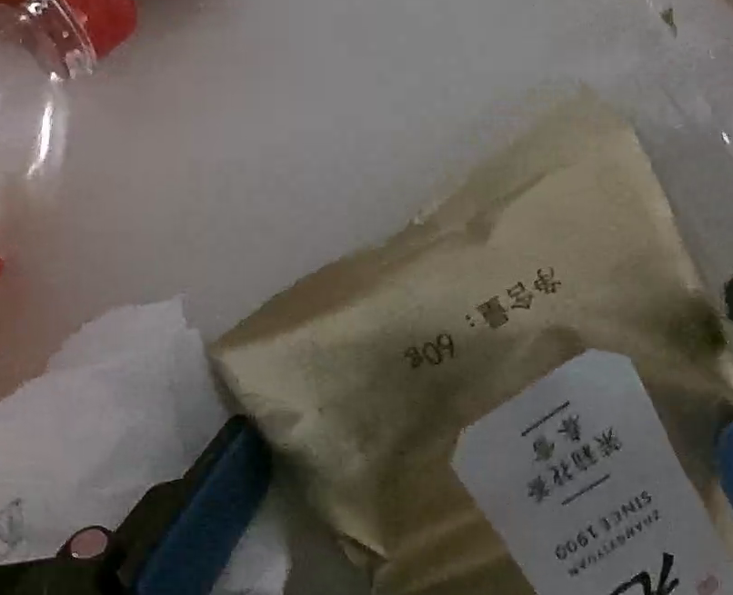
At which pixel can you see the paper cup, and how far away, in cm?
No paper cup in view, so I can't say.
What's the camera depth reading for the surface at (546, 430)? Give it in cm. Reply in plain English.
It's about 10 cm away.
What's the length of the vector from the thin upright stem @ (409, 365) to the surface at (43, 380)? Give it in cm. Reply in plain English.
I'd need a view that shows the thin upright stem, and this one doesn't.
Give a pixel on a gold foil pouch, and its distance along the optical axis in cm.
(494, 400), 10 cm
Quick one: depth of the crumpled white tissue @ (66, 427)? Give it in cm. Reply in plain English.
About 12 cm from the camera.
